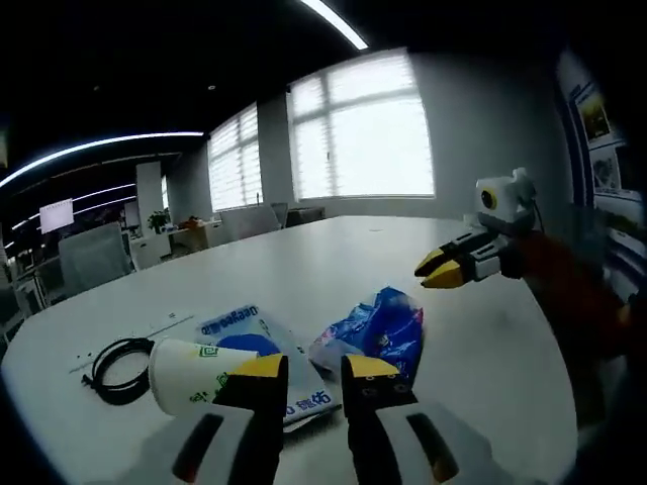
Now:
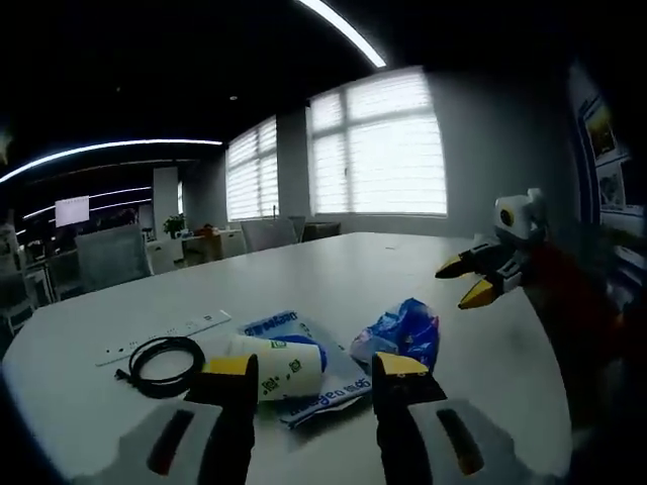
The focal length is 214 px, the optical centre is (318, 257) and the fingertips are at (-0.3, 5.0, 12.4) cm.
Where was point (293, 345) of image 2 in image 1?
[226, 351]
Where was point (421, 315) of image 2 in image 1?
[400, 308]
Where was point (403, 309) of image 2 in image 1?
[379, 301]
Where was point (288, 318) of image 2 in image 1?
[248, 314]
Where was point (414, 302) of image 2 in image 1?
[392, 292]
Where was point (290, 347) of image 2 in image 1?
[221, 354]
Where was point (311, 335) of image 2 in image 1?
[270, 334]
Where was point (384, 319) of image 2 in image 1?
[357, 313]
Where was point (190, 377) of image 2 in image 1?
[144, 380]
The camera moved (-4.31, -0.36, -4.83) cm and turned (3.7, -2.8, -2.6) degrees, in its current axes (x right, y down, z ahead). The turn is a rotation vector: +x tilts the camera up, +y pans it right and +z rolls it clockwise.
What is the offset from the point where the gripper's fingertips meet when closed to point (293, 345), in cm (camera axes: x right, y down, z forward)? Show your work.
Match in image 1: (226, 351)
Lens distortion: too large to triangulate
Depth ≈ 18.9 cm
Right of the camera ≈ -2.3 cm
Down from the camera ≈ 8.3 cm
Offset = (right, down, depth) − fingertips = (-2.3, 8.3, 18.9) − (-0.3, 5.0, 12.4) = (-2.0, 3.3, 6.5) cm
Between the fingers? no
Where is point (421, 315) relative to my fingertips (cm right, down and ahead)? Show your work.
Match in image 1: (400, 308)
Lens distortion: too large to triangulate
Depth ≈ 28.7 cm
Right of the camera ≈ 15.4 cm
Down from the camera ≈ 8.8 cm
Offset = (right, down, depth) − fingertips = (15.4, 8.8, 28.7) − (-0.3, 5.0, 12.4) = (15.7, 3.8, 16.3) cm
Between the fingers? no
